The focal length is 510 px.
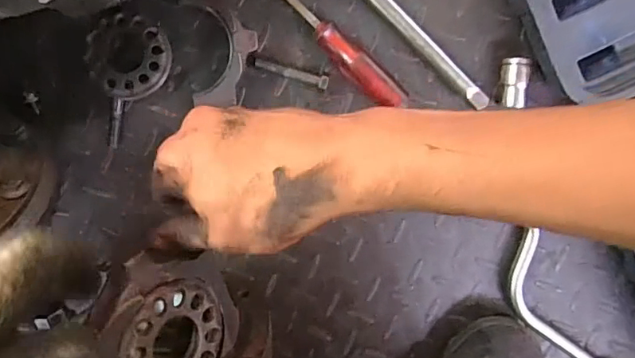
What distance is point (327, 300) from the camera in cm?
45.0

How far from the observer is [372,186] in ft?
0.640

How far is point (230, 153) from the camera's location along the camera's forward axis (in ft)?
0.753

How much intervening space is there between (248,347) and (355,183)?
166 millimetres

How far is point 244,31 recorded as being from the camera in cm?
37.8

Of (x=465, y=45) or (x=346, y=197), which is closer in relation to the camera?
(x=346, y=197)

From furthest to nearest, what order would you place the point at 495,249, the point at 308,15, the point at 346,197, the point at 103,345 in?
the point at 495,249
the point at 308,15
the point at 103,345
the point at 346,197

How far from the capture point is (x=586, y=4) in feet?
1.319

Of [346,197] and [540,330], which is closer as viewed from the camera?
[346,197]

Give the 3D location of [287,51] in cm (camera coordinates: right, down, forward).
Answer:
(-2.5, -10.3, 40.8)

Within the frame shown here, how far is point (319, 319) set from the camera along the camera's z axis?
45.1cm

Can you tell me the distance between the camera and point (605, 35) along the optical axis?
0.406 meters

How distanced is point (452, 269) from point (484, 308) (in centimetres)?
4.6

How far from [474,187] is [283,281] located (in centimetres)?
28.5

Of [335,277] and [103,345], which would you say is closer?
[103,345]

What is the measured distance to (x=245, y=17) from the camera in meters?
0.402

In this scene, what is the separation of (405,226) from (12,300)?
12.15 inches

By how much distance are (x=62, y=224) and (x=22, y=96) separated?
4.37 inches

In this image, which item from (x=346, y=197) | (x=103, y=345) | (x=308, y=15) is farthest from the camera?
(x=308, y=15)

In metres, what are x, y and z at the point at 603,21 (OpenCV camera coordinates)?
(0.216, -0.120, 0.404)

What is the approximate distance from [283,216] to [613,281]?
37.6 centimetres

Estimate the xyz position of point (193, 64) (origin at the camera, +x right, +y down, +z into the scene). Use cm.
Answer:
(-10.3, -9.5, 40.8)

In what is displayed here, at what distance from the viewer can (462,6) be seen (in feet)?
1.358
